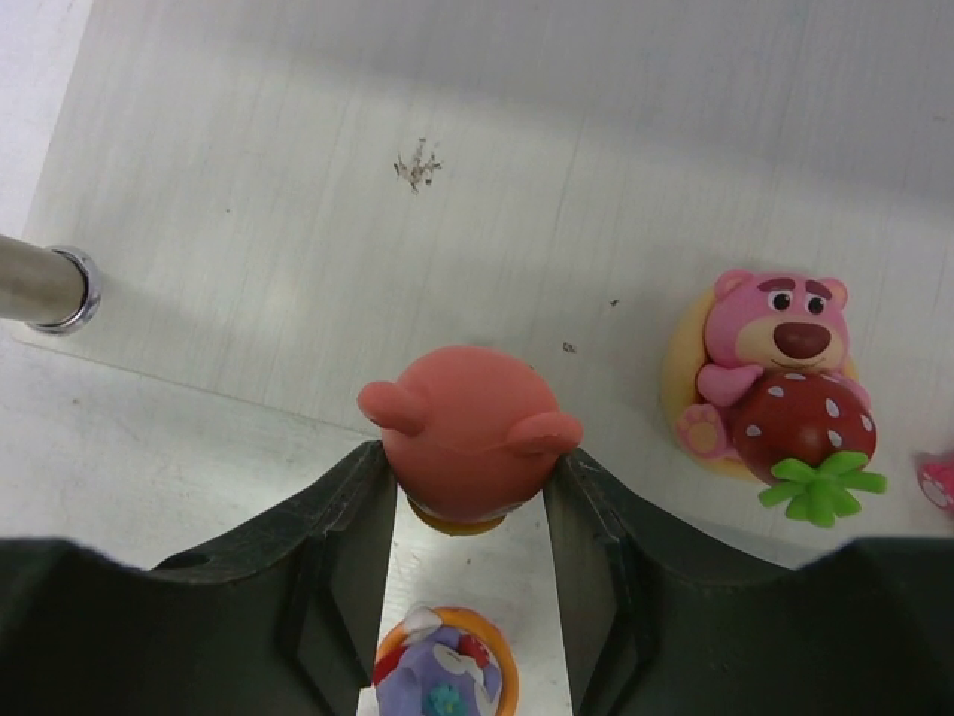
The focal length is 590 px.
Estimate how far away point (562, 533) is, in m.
0.124
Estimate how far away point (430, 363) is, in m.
0.125
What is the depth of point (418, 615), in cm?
20.5
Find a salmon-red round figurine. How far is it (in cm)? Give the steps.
Pixel: (474, 428)
Edges: (436, 351), (517, 507)
Span in the image = √((517 − 436)² + (507 − 351)²) = 176 px
Real span ≈ 3.7 cm
Depth = focal length × real span ÷ span in the image = 590 × 3.7 ÷ 176 = 12.4 cm
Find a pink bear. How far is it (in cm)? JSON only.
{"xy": [769, 321], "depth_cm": 15.1}
